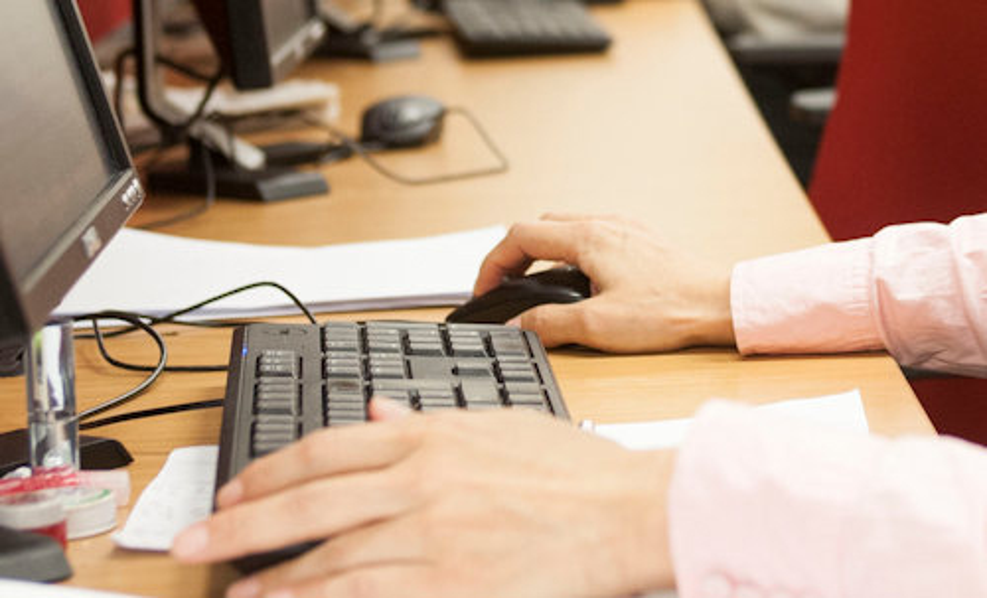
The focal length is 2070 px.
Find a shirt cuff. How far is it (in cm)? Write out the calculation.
Pixel: (806, 300)
Edges: (731, 310), (871, 293)
Size in pixels = sqrt((871 - 731)^2 + (310 - 293)^2) = 141 px
True size: about 7.9 cm
Distance from the camera = focal length * true size / size in pixels = 2070 * 7.9 / 141 = 116.0 cm
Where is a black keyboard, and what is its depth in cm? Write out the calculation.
Pixel: (364, 370)
Edges: (226, 405), (541, 354)
Size in pixels = sqrt((541 - 226)^2 + (405 - 354)^2) = 319 px
True size: about 16.3 cm
Distance from the camera = focal length * true size / size in pixels = 2070 * 16.3 / 319 = 105.8 cm
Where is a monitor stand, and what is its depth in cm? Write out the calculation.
Pixel: (233, 178)
Edges: (151, 172), (328, 186)
Size in pixels = sqrt((328 - 151)^2 + (186 - 172)^2) = 178 px
True size: about 12.6 cm
Distance from the camera = focal length * true size / size in pixels = 2070 * 12.6 / 178 = 146.5 cm
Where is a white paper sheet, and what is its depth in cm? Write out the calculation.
Pixel: (291, 267)
Edges: (66, 299), (476, 267)
Size in pixels = sqrt((476 - 66)^2 + (299 - 267)^2) = 411 px
True size: about 25.4 cm
Distance from the camera = focal length * true size / size in pixels = 2070 * 25.4 / 411 = 127.9 cm
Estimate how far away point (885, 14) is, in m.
1.543
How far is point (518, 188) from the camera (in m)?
1.479
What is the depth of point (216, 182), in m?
1.465
